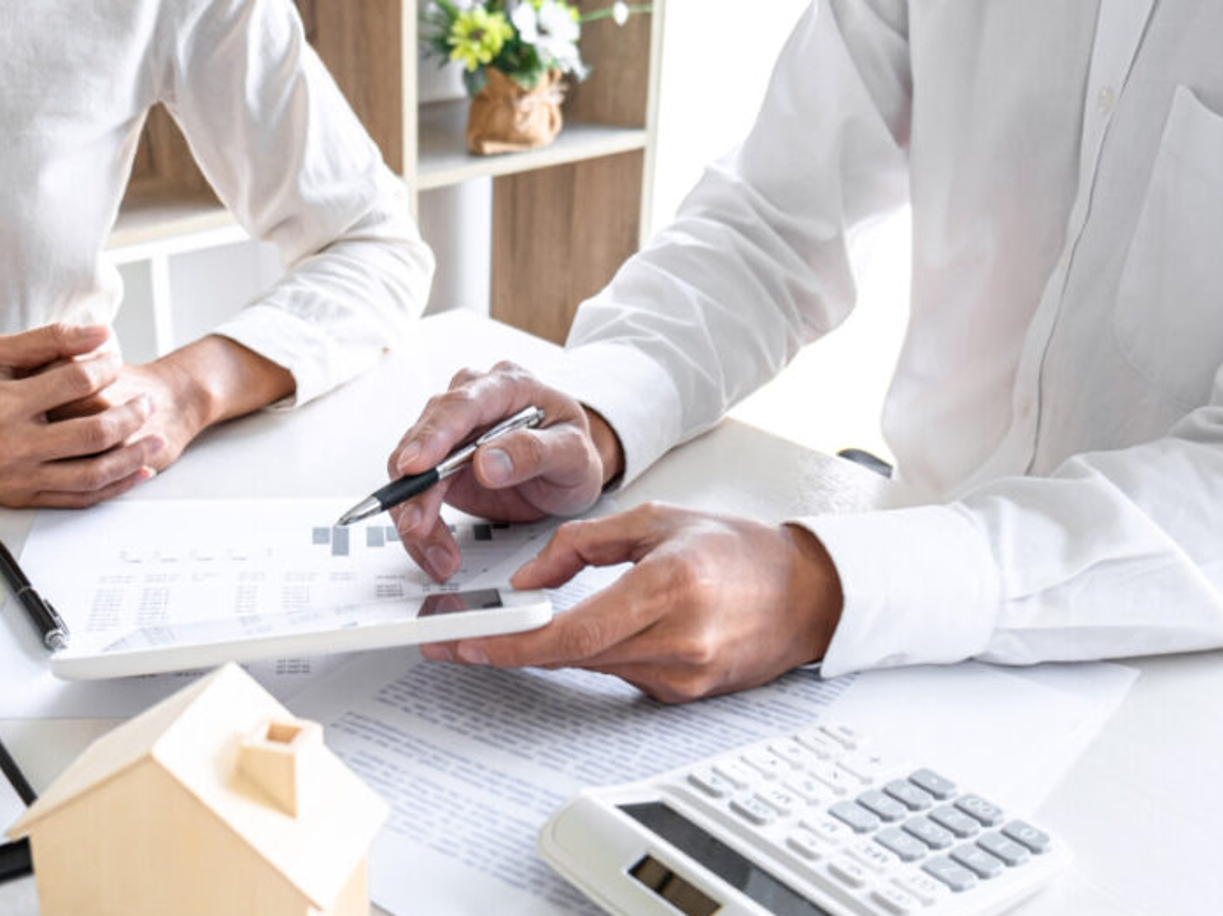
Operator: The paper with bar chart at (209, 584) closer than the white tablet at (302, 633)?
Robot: No.
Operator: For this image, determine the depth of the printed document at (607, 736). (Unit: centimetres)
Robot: 76.8cm.
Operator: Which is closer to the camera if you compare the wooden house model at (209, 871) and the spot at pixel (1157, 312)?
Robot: The wooden house model at (209, 871).
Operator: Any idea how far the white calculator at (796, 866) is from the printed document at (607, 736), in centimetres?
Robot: 13.1cm.
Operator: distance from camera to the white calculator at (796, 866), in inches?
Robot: 25.7in.
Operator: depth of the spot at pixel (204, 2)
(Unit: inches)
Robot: 47.1in.
